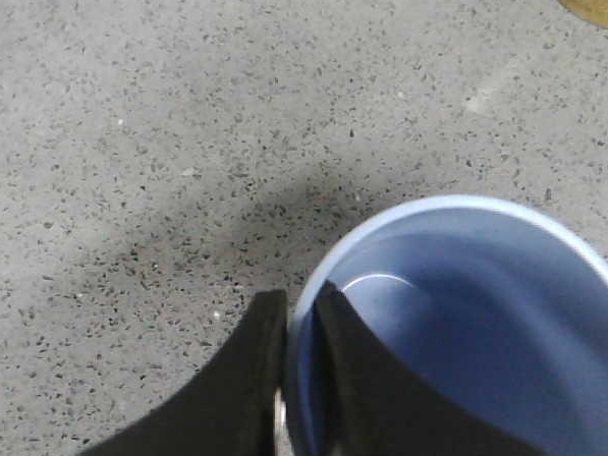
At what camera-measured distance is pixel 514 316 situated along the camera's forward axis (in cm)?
15.2

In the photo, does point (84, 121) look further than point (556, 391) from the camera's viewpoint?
Yes

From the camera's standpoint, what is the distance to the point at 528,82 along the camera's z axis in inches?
8.98

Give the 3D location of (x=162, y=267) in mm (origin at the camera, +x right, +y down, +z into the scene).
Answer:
(-59, 16, 208)

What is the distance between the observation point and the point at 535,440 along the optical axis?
0.140 meters

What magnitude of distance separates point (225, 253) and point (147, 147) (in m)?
0.057

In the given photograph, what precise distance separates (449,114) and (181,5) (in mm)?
129

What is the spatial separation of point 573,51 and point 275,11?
0.139m

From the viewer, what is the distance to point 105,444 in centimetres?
6.3

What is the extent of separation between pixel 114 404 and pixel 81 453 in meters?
0.154

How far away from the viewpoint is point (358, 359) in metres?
0.087

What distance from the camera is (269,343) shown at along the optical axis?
0.095 m

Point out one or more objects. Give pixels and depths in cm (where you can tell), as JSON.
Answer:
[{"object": "bamboo cylinder", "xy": [593, 3]}, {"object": "cup", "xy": [460, 334], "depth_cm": 17.5}]

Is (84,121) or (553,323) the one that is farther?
(84,121)

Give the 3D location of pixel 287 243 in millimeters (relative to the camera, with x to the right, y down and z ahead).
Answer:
(-7, 7, 213)

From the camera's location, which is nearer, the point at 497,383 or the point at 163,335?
the point at 497,383

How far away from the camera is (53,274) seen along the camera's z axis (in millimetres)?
205

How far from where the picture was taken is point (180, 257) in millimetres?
209
